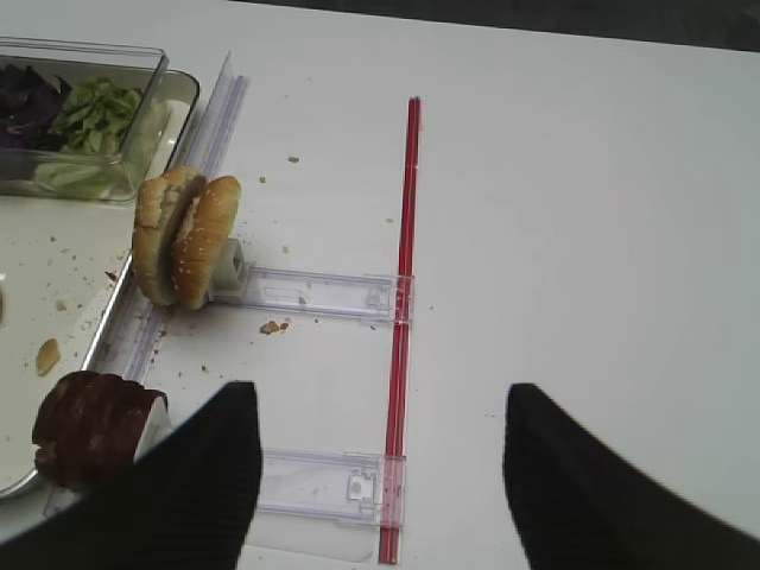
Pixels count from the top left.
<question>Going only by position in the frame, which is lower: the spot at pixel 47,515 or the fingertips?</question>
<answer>the spot at pixel 47,515</answer>
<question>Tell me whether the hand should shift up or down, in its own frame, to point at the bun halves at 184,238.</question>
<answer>down</answer>
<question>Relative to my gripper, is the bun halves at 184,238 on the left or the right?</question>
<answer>left</answer>
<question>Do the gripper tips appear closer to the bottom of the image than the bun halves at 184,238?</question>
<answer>yes</answer>
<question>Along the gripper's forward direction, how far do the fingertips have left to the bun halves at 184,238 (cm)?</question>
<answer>about 22.3 centimetres</answer>
